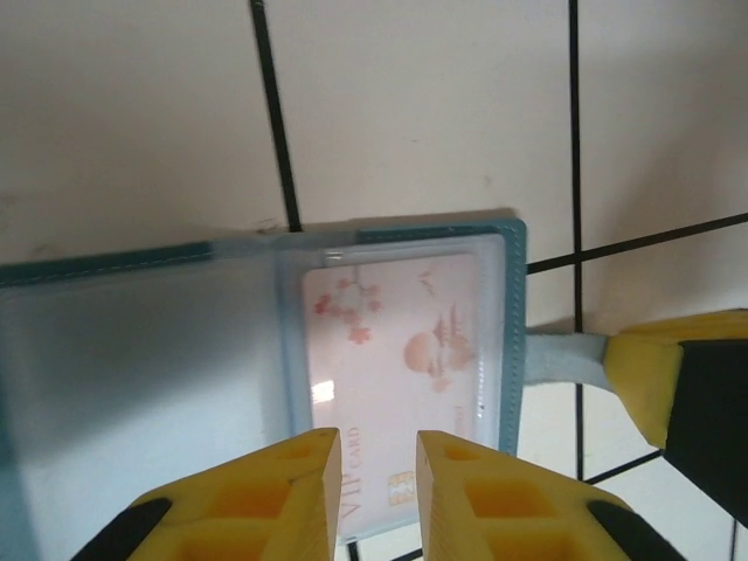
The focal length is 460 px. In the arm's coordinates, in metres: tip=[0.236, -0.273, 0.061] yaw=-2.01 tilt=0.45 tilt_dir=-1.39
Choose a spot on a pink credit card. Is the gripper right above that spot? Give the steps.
Pink credit card: at (390, 326)
Spot straight below the gripper: (315, 362)
Error right in the picture ≈ 0.024 m
Error up in the picture ≈ 0.009 m
Picture right, in the arm's axes = (cos(yaw), sin(yaw)) = (cos(-2.01), sin(-2.01)) = (-0.425, -0.905)
Picture up, in the arm's axes = (-sin(yaw), cos(yaw)) = (0.905, -0.425)
Move = error right × picture right + error up × picture up = 0.024 × (-0.425, -0.905) + 0.009 × (0.905, -0.425) = (-0.002, -0.026) m
Goal = tip + move = (0.236, -0.273) + (-0.002, -0.026) = (0.234, -0.299) m
Distance to move = √((-0.002)² + (-0.026)²) = 0.026 m
Lined up (within 0.02 m)? 0.026 ≥ 0.02, so no
